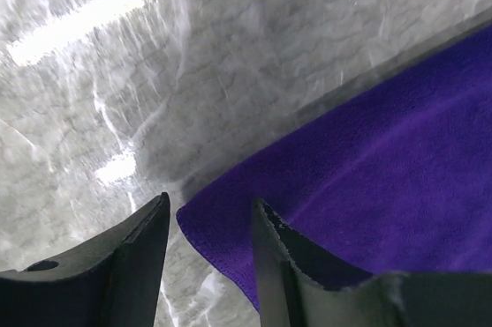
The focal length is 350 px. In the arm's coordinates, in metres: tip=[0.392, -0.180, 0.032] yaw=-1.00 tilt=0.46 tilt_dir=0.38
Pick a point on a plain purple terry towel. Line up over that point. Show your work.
Plain purple terry towel: pixel (392, 181)
Going straight down, the gripper lands at: (208, 198)
Error right in the picture: about 0.089 m
Error up in the picture: about 0.001 m
Picture right, in the arm's axes = (cos(yaw), sin(yaw)) = (cos(-1.00), sin(-1.00)) = (0.540, -0.841)
Picture up, in the arm's axes = (-sin(yaw), cos(yaw)) = (0.841, 0.540)
Move = error right * picture right + error up * picture up = 0.089 * (0.540, -0.841) + 0.001 * (0.841, 0.540) = (0.049, -0.074) m
Goal = tip + move = (0.392, -0.180) + (0.049, -0.074) = (0.441, -0.254) m
Length of the move = sqrt(0.049^2 + (-0.074)^2) = 0.089 m
Lined up before the move (within 0.02 m)? 0.089 >= 0.02, so no
